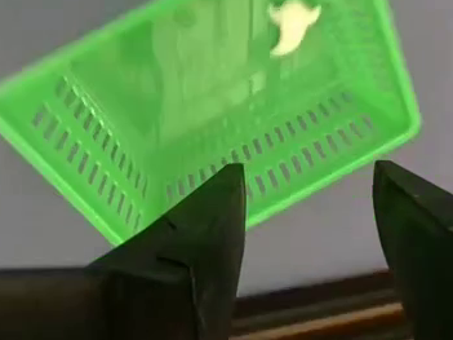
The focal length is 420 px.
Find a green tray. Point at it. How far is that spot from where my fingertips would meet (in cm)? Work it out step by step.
Where the fingertips would meet: pixel (308, 190), depth ≈ 10.9 cm
Green tray: pixel (89, 124), depth ≈ 20.1 cm
Forward = object depth − fingertip depth = 20.1 − 10.9 = 9.2 cm
Right of the fingertips ≈ -9.5 cm
Down from the fingertips ≈ -1.6 cm
Total distance = √(forward² + right² + down²) = √(9.2² + (-9.5)² + (-1.6)²) = 13.3 cm
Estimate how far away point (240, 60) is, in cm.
21.8
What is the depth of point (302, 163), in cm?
21.3
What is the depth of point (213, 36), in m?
0.21
